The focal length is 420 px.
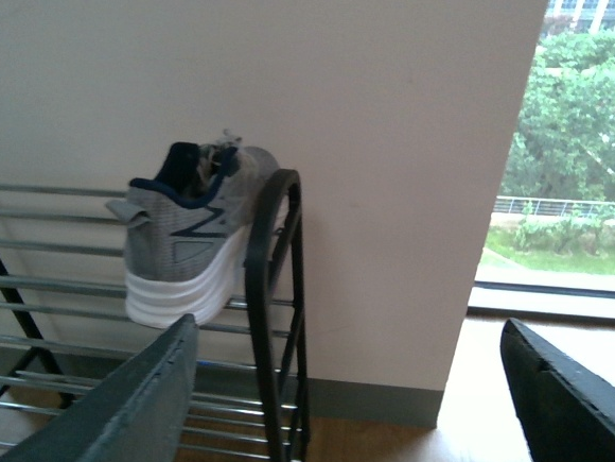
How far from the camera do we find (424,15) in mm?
435

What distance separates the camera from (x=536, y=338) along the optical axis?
0.287 feet

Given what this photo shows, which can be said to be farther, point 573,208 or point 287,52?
point 573,208

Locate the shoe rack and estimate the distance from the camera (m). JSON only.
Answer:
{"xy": [260, 314], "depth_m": 0.319}

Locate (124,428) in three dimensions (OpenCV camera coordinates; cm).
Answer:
(-2.9, 3.1, 6.7)

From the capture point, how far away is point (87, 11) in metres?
0.467

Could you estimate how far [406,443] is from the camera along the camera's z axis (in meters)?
0.814

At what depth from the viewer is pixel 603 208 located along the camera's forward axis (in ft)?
3.262

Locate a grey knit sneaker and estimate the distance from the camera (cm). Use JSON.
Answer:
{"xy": [189, 241], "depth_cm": 32.9}

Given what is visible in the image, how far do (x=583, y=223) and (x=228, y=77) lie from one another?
3.137 feet

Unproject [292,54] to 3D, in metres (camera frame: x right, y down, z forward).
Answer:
(-0.017, -0.196, 0.471)

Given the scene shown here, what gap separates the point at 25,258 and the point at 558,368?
2.586 feet

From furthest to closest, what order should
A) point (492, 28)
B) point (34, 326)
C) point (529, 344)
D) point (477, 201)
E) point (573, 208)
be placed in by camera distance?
1. point (573, 208)
2. point (34, 326)
3. point (477, 201)
4. point (492, 28)
5. point (529, 344)

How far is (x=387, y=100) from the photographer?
1.594ft

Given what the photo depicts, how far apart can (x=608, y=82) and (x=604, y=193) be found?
0.894ft

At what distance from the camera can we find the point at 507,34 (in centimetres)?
43.6

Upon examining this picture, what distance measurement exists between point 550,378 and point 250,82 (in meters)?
0.473

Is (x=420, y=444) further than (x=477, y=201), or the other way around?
(x=420, y=444)

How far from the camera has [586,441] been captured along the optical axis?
7.0 centimetres
